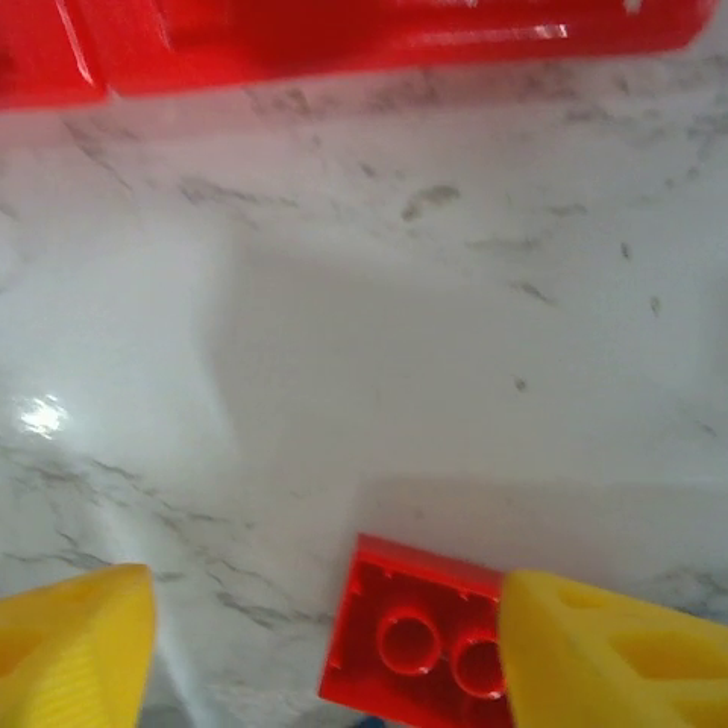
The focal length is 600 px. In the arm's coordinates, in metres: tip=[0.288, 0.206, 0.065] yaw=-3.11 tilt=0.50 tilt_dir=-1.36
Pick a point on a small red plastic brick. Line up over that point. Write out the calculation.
Small red plastic brick: pixel (425, 637)
Going straight down, the gripper lands at: (350, 530)
Error right in the picture ~ 0.017 m
Error up in the picture ~ -0.020 m
Picture right, in the arm's axes = (cos(yaw), sin(yaw)) = (cos(-3.11), sin(-3.11)) = (-1.000, -0.032)
Picture up, in the arm's axes = (-sin(yaw), cos(yaw)) = (0.032, -1.000)
Move = error right * picture right + error up * picture up = 0.017 * (-1.000, -0.032) + (-0.020) * (0.032, -1.000) = (-0.018, 0.019) m
New position = tip + move = (0.288, 0.206) + (-0.018, 0.019) = (0.270, 0.225) m
Length of the move = sqrt((-0.018)**2 + 0.019**2) = 0.026 m
Lined up to begin with (within 0.02 m)? 0.026 >= 0.02, so no
